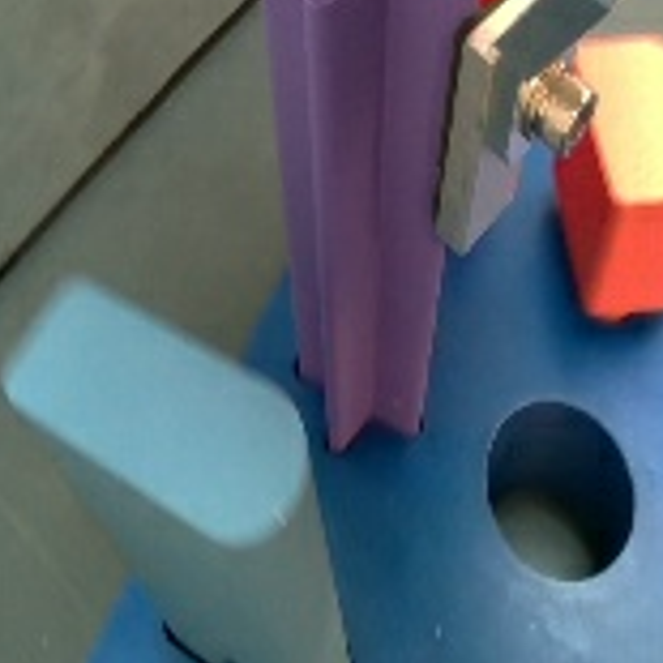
lens-to-pixel [181, 408] distance (centimetres): 10.7
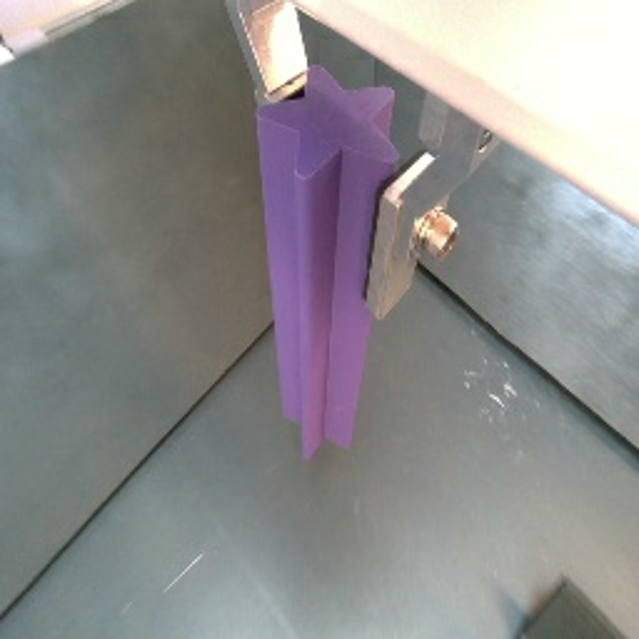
lens-to-pixel [345, 423] distance (centimetres): 22.9
